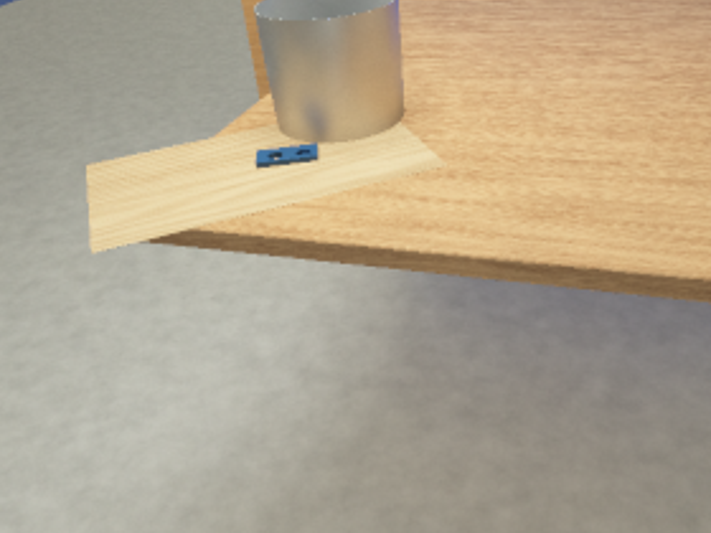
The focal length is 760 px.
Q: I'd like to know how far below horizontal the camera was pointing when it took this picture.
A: 32°.
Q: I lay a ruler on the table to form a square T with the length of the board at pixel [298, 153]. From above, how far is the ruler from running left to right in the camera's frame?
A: 89°.
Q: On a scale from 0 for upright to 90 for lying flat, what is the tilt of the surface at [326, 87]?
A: 2°.
